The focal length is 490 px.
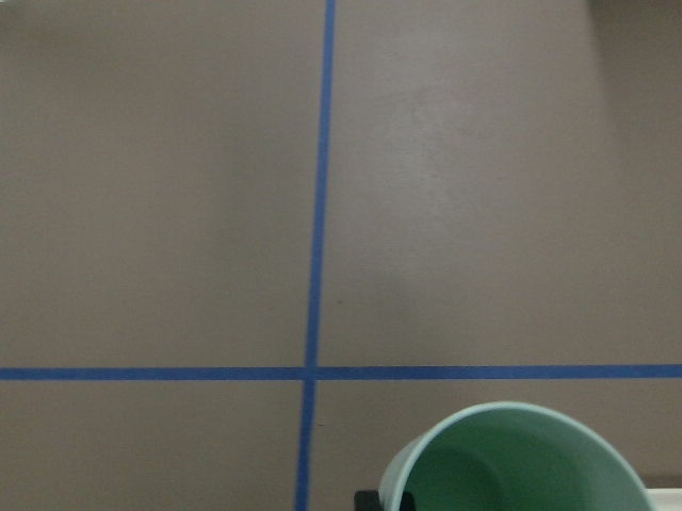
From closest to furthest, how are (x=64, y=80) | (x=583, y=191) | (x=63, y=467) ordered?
(x=63, y=467) < (x=583, y=191) < (x=64, y=80)

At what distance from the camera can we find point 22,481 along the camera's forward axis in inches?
14.54

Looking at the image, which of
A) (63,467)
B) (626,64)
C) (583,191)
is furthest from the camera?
(626,64)

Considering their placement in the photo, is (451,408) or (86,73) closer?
(451,408)

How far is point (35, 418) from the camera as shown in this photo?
384 mm

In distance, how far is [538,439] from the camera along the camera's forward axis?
18.9cm

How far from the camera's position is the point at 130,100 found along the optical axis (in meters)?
0.477

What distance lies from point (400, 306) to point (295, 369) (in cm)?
9.7

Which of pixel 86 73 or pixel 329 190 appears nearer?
pixel 329 190

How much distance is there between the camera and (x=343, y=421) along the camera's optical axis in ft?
1.221

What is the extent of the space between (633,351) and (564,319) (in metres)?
0.055

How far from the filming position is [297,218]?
1.402 ft

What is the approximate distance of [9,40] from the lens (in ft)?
1.675

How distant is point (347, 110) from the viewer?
18.10 inches

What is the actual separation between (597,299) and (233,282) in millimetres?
295

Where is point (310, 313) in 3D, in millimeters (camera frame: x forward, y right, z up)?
(400, -25, -49)

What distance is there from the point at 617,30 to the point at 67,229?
0.546 m

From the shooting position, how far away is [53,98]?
48.3 cm

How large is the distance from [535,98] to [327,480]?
1.227 feet

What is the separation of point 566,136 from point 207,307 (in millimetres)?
346

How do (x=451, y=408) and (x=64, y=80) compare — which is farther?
(x=64, y=80)

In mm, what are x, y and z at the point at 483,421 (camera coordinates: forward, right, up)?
(193, 56, -66)

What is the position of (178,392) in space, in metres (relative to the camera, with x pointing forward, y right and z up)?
(0.386, -0.128, -0.109)
